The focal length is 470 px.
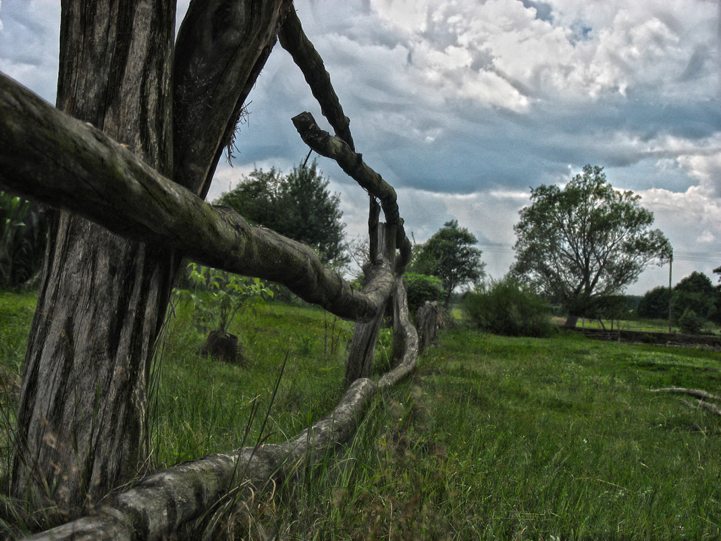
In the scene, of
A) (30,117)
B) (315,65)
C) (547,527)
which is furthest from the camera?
(315,65)

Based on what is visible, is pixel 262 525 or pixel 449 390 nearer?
pixel 262 525

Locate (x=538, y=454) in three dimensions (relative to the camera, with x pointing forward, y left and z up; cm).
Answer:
(321, -122, -126)

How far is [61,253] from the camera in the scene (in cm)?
138

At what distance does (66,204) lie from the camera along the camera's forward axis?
931mm

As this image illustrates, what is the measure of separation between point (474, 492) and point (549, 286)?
38251mm

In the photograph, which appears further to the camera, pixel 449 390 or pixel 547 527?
pixel 449 390

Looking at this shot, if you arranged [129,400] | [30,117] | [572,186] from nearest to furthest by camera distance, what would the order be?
[30,117], [129,400], [572,186]

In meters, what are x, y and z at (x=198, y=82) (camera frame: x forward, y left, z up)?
(1.53, 0.53, 0.61)

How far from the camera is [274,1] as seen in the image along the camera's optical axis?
5.16ft

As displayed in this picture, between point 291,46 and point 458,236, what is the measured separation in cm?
6359

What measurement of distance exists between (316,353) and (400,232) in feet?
8.90

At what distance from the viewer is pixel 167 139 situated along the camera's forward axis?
1430 mm

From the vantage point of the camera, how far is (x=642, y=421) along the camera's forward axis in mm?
5680

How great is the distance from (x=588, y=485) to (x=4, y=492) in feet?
9.45

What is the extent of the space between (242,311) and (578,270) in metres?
35.8

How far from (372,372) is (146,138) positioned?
4.67m

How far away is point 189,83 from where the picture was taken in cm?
153

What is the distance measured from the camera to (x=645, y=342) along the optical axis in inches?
921

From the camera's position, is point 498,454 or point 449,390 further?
point 449,390

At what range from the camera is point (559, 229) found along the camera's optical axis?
1503 inches

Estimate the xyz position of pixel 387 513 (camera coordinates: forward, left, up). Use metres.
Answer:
(1.96, -0.11, -1.01)

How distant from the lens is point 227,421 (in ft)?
9.84
